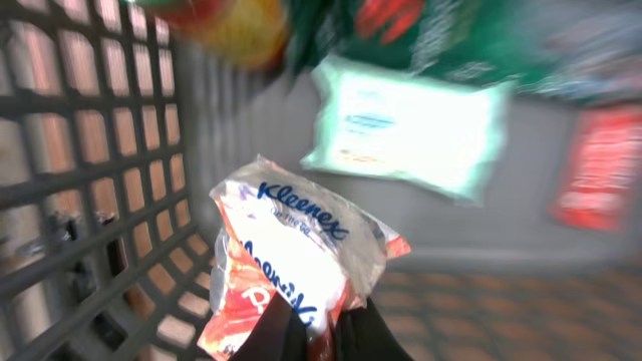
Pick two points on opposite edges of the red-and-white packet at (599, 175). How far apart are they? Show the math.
True size ≈ 8.7 cm
Edge pixels: (584, 227), (621, 106)
Size in the image = sqrt((621 - 584)^2 + (227 - 106)^2) = 127 px
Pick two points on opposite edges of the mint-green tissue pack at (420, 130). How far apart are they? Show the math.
True size ≈ 13.4 cm
Edge pixels: (318, 114), (503, 144)
Size in the image = sqrt((503 - 318)^2 + (144 - 114)^2) = 187 px
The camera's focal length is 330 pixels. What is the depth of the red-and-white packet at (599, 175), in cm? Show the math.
Depth = focal length * true size / size in the image = 330 * 8.7 / 127 = 22.6 cm
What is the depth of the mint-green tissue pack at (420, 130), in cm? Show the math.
Depth = focal length * true size / size in the image = 330 * 13.4 / 187 = 23.6 cm
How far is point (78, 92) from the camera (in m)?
0.160
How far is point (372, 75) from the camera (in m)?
0.221
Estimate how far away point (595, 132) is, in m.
0.222
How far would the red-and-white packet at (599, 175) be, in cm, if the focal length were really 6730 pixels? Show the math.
Depth = focal length * true size / size in the image = 6730 * 8.7 / 127 = 461.0 cm
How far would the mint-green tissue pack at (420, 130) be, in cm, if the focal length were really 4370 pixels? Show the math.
Depth = focal length * true size / size in the image = 4370 * 13.4 / 187 = 313.1 cm
